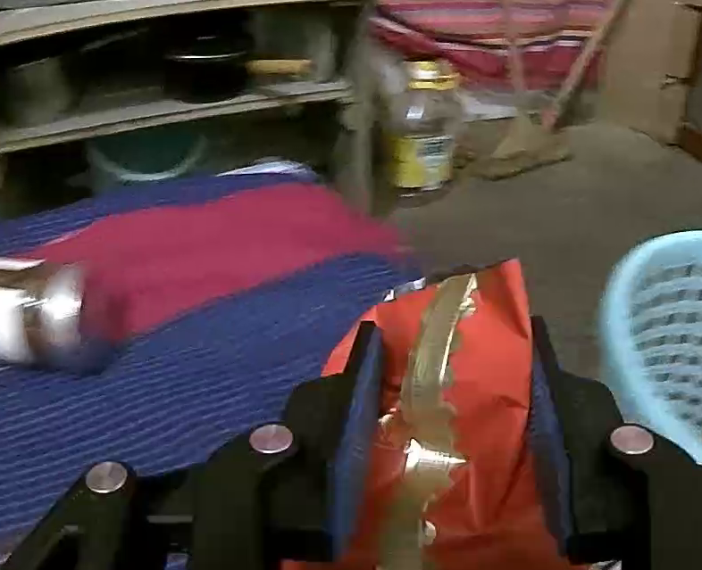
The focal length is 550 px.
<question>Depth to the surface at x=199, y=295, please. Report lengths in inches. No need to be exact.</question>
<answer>13 in</answer>
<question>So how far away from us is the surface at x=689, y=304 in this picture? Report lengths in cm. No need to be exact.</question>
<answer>39 cm</answer>
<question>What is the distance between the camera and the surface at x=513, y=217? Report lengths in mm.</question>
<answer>1281 mm</answer>
